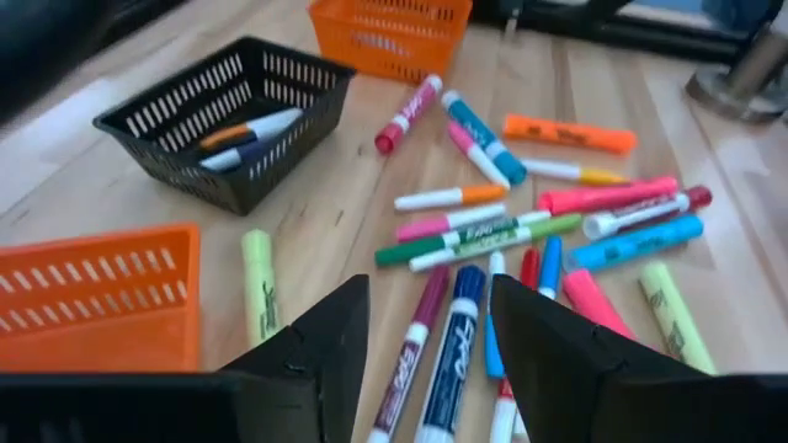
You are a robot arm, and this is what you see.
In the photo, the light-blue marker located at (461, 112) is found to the right of the gripper.
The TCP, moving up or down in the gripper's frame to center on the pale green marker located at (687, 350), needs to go 8.7 centimetres down.
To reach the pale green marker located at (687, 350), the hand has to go right.
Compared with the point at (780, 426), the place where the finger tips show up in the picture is higher.
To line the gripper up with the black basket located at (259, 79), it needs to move 13.5 centimetres to the left.
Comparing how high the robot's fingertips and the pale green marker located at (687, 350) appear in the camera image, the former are higher.
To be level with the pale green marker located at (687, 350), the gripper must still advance 8.9 centimetres.
